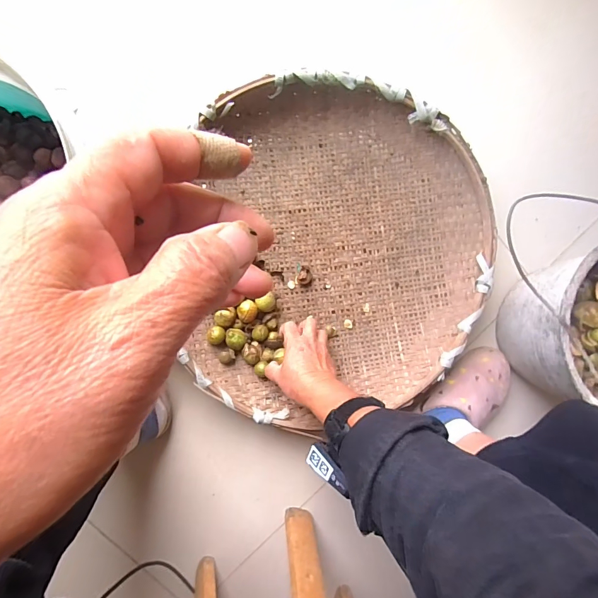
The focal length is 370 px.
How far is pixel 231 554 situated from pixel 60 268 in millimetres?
678

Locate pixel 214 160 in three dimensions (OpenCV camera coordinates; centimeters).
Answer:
(-3.1, -5.0, 13.4)

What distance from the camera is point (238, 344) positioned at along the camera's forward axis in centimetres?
54.2

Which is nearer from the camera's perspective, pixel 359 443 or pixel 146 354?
pixel 146 354

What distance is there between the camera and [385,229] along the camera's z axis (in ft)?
1.93

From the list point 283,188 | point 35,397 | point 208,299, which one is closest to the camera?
point 35,397

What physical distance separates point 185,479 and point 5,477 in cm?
57.8

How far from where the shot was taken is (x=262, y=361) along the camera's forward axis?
1.815 feet

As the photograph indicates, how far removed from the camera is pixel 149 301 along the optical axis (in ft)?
0.29

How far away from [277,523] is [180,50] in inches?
38.06

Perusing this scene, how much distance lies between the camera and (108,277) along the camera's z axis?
9.8 cm

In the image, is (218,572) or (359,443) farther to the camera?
(218,572)

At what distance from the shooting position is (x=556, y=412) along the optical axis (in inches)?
18.00

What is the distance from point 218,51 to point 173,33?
101mm

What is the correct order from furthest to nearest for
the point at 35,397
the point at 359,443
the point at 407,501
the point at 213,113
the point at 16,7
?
the point at 16,7, the point at 213,113, the point at 359,443, the point at 407,501, the point at 35,397

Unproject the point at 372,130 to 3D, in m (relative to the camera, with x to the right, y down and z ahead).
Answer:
(0.112, -0.256, 0.565)

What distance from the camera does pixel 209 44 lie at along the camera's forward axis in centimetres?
82.9

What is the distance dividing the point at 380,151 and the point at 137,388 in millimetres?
571

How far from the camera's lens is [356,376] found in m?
0.58

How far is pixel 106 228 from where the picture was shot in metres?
0.10

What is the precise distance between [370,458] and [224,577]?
0.45 m

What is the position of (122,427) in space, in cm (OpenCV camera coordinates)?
(-4.0, 2.9, 8.5)

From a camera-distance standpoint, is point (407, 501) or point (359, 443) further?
point (359, 443)
